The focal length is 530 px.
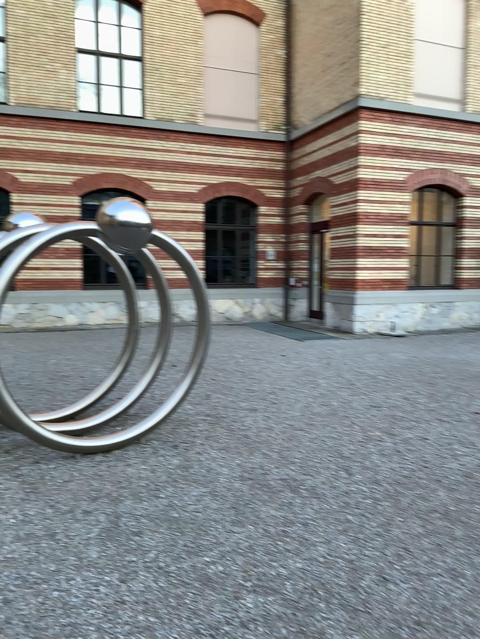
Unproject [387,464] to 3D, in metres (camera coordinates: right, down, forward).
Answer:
(1.19, 1.22, 4.28)

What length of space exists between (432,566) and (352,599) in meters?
0.57

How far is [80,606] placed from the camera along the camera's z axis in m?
2.52

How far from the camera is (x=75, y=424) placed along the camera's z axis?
4.83 metres

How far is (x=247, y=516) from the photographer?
341 cm

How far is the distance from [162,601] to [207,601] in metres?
0.22

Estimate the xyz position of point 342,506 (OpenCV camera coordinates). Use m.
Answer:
(0.69, 1.30, 3.56)

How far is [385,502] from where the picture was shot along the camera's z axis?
12.0 feet

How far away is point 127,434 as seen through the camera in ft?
15.7

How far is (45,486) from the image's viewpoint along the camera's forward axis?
3818 millimetres

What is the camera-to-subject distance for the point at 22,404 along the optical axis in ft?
16.3

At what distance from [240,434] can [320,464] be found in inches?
36.2

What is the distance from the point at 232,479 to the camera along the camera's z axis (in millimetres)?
3982

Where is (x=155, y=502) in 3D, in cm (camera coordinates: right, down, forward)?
(-57, 128, 360)

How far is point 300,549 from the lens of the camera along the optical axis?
3.03m
